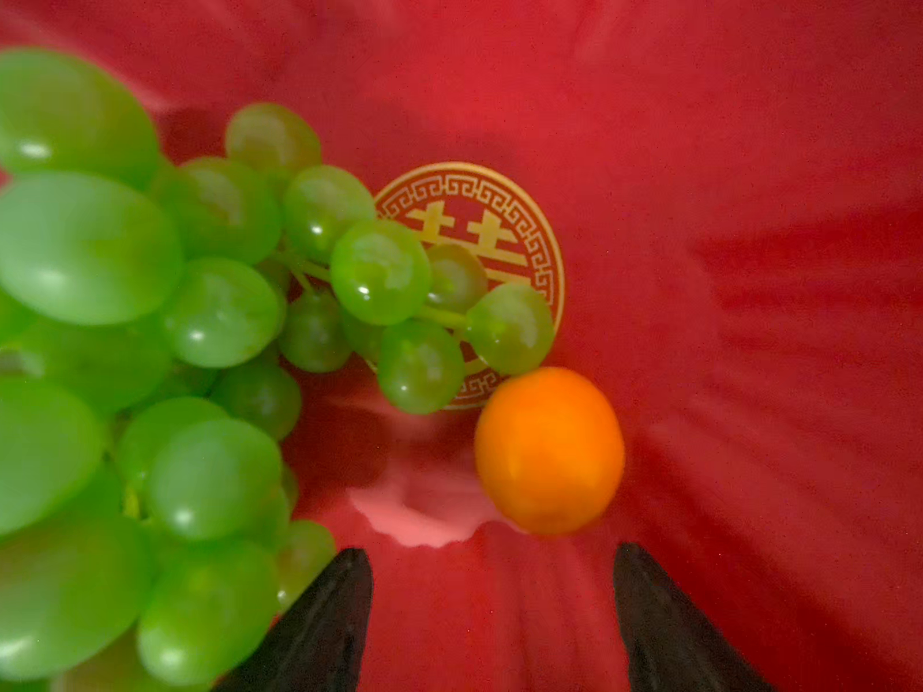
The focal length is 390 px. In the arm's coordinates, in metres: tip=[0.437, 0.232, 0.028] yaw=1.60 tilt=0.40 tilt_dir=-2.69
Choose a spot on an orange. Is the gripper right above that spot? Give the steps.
Orange: at (538, 426)
Spot straight below the gripper: (491, 537)
Error right in the picture ≈ 0.013 m
Error up in the picture ≈ 0.038 m
Picture right, in the arm's axes = (cos(yaw), sin(yaw)) = (cos(1.60), sin(1.60)) = (-0.029, 1.000)
Picture up, in the arm's axes = (-sin(yaw), cos(yaw)) = (-1.000, -0.029)
Move = error right · picture right + error up · picture up = 0.013 · (-0.029, 1.000) + 0.038 · (-1.000, -0.029) = (-0.038, 0.012) m
Target = tip + move = (0.437, 0.232) + (-0.038, 0.012) = (0.399, 0.244) m
Distance to move = √((-0.038)² + 0.012²) = 0.040 m
Lined up (within 0.02 m)? 0.040 ≥ 0.02, so no
